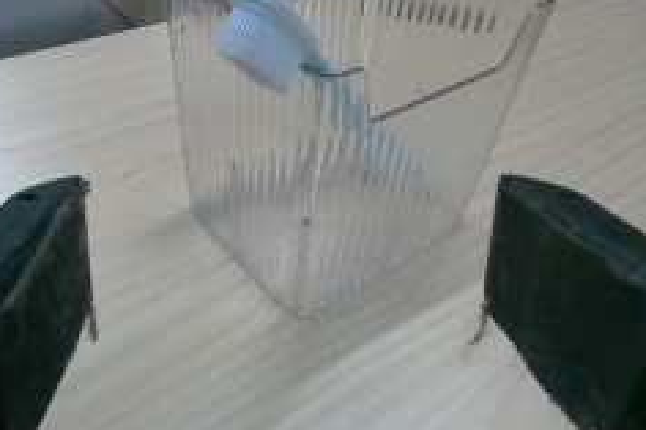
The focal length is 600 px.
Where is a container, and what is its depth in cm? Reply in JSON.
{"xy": [335, 162], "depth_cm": 17.6}
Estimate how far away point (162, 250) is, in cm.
24.8
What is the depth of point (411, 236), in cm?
23.6
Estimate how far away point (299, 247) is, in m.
0.197
